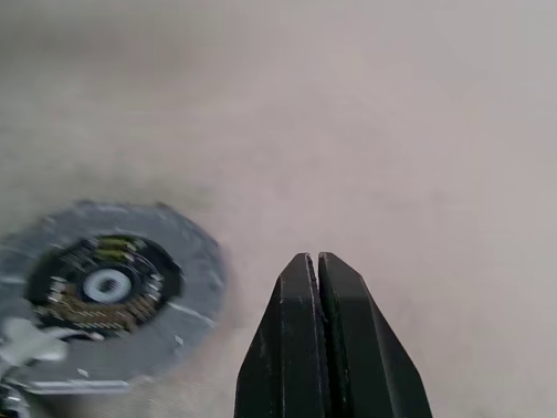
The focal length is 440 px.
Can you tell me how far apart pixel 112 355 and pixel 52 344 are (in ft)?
0.061

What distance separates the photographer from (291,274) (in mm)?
88

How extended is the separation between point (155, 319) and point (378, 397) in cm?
10.0

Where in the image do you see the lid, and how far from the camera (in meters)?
[106,288], 0.150 meters

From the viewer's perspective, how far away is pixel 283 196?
21.5 centimetres

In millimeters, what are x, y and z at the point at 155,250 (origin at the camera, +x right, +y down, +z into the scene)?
(-47, 16, 164)

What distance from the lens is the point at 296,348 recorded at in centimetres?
7.0

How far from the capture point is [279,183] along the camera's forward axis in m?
0.220

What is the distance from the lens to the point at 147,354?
139 millimetres

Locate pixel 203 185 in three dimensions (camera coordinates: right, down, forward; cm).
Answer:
(-3.7, -1.2, 21.4)

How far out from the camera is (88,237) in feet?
0.536

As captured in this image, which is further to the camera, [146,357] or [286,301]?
[146,357]

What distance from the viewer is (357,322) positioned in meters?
0.074

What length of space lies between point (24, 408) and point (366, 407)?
10.6cm

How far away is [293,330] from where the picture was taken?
0.073 meters

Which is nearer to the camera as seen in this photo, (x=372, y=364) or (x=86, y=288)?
(x=372, y=364)
